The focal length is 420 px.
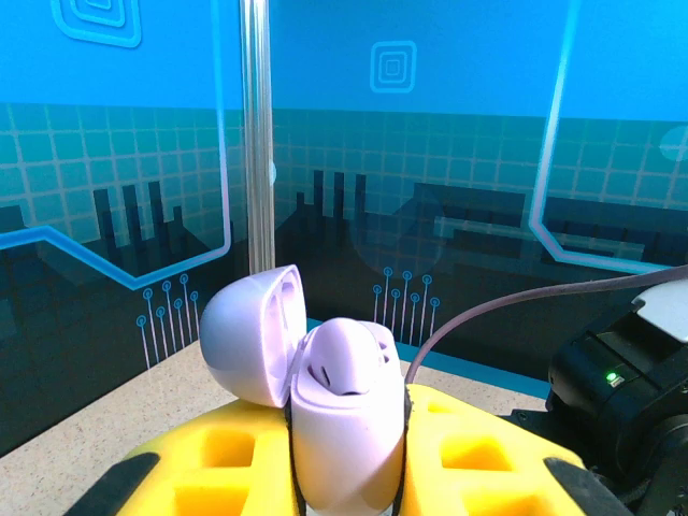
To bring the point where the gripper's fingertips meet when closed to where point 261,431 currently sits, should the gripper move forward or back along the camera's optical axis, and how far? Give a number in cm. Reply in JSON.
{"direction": "back", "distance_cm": 2.1}

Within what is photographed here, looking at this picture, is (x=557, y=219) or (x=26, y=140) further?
(x=557, y=219)

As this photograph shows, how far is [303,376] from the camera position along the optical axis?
0.073m

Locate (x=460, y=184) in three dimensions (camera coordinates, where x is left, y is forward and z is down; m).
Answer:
(-0.185, 0.664, -0.116)

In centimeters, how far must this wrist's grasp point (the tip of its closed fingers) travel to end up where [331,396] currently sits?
2.5

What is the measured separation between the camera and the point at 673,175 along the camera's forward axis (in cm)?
53.6

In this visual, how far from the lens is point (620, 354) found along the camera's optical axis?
22.8 cm

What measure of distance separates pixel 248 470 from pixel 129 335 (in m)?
0.660

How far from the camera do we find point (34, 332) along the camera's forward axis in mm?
512

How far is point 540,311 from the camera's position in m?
0.661

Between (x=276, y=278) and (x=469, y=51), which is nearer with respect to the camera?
(x=276, y=278)

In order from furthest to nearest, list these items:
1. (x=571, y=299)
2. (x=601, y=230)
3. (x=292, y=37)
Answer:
1. (x=292, y=37)
2. (x=571, y=299)
3. (x=601, y=230)

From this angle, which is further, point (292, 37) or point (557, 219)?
point (292, 37)

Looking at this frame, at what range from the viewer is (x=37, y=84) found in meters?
0.473

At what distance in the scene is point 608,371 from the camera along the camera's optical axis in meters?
0.226

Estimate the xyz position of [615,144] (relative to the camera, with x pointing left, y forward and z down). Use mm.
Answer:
(-364, 556, -151)

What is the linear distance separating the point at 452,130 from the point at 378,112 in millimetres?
126

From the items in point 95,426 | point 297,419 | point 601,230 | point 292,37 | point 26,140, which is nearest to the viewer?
point 297,419

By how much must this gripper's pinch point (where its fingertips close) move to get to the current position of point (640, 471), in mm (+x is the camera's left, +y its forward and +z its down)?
(-144, 110, 71)

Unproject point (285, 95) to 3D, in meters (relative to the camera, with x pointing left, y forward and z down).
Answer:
(0.107, 0.762, -0.296)

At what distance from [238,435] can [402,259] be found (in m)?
0.688

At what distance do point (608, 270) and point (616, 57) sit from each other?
0.937ft

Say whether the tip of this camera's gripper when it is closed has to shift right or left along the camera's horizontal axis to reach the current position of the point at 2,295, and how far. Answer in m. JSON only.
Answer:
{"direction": "left", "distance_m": 0.392}

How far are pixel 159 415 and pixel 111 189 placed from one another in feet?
1.044

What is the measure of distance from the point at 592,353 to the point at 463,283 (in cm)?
46.9

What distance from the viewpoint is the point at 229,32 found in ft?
2.332

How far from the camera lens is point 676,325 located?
0.709 feet
